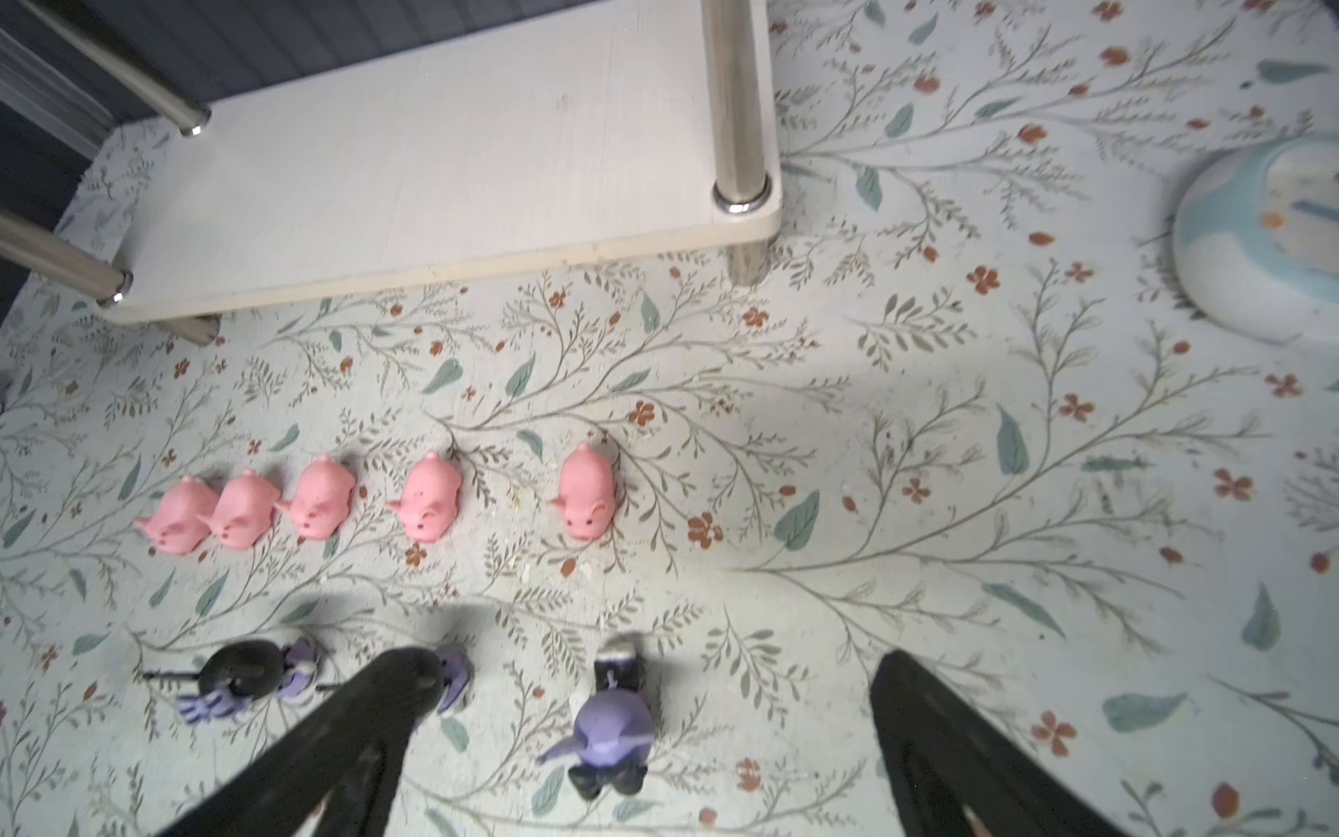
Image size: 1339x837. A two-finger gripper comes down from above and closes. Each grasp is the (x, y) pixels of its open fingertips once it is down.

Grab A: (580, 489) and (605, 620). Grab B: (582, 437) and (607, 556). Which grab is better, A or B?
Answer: B

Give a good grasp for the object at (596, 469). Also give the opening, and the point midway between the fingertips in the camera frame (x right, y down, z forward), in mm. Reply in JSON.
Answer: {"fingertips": [[552, 490], [637, 502]], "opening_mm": 52, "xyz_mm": [-30, 47, 270]}

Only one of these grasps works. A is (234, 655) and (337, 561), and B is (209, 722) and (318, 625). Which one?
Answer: B

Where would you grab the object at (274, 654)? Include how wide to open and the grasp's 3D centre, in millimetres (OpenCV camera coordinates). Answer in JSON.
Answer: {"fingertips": [[256, 734], [275, 617]], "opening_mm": 55, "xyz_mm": [-211, 138, 261]}

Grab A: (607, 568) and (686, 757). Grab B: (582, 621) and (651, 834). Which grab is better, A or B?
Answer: B

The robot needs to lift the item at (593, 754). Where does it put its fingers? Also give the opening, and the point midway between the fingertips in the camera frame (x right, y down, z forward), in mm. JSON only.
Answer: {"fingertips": [[569, 685], [683, 749]], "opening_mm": 61, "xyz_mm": [-10, 138, 224]}

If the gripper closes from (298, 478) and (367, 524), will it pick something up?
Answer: Yes

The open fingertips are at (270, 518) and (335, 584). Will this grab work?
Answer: No

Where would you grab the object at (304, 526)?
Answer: [[300, 558], [360, 446]]

